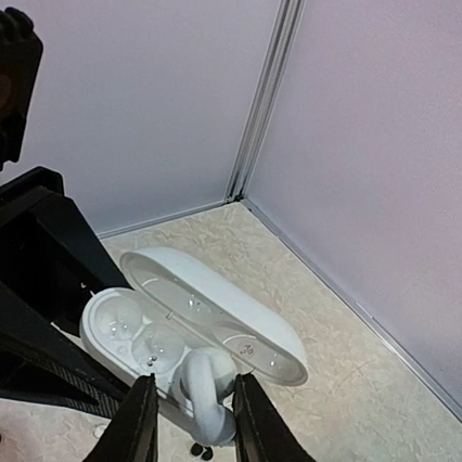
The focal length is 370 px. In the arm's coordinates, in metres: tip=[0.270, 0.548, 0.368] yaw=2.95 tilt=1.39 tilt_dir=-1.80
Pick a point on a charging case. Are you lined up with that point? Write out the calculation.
Charging case: at (182, 309)
Where the gripper would land if lowered straight down: (194, 391)
Error right in the picture ≈ -0.005 m
Error up in the picture ≈ 0.024 m
Picture right, in the arm's axes = (cos(yaw), sin(yaw)) = (cos(2.95), sin(2.95)) = (-0.982, 0.190)
Picture up, in the arm's axes = (-sin(yaw), cos(yaw)) = (-0.190, -0.982)
Move = error right · picture right + error up · picture up = -0.005 · (-0.982, 0.190) + 0.024 · (-0.190, -0.982) = (0.000, -0.025) m
Target = tip + move = (0.270, 0.548) + (0.000, -0.025) = (0.270, 0.523) m
Distance to move = √(0.000² + (-0.025)²) = 0.025 m
Lined up (within 0.02 m)? 0.025 ≥ 0.02, so no
